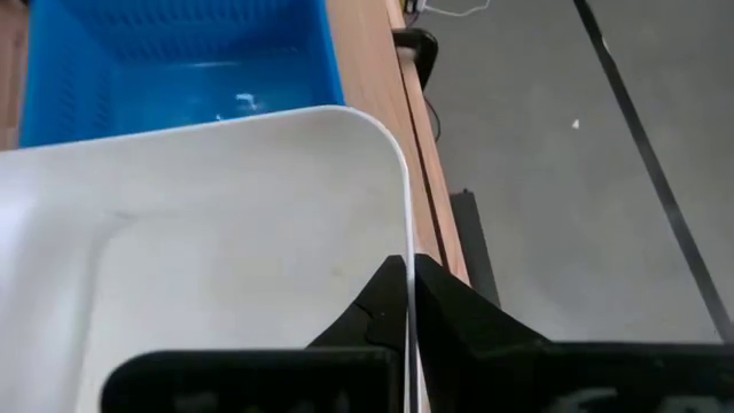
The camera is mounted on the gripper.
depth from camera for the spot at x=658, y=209 Around 4.8 ft
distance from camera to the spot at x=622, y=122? Around 5.2 ft
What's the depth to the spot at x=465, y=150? Around 4.6 ft
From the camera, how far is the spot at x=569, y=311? Around 4.2 ft
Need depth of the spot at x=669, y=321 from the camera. Around 4.3 ft
